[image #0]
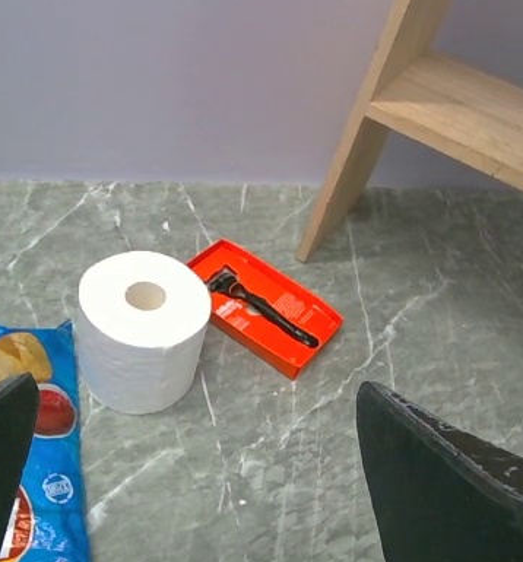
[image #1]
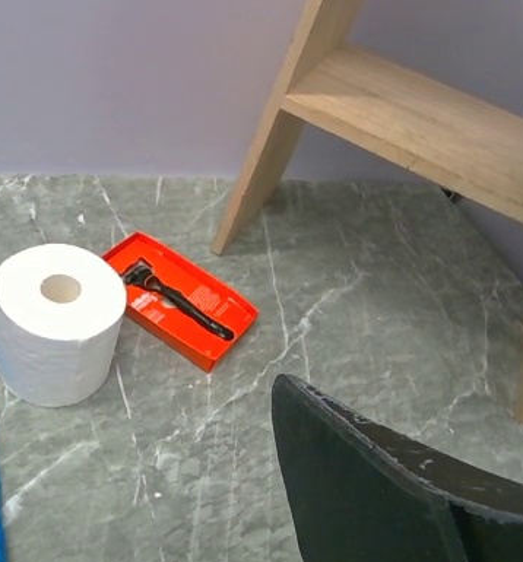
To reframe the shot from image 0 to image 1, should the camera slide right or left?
right
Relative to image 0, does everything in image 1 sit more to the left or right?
left
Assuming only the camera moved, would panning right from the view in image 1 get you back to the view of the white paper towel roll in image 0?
no
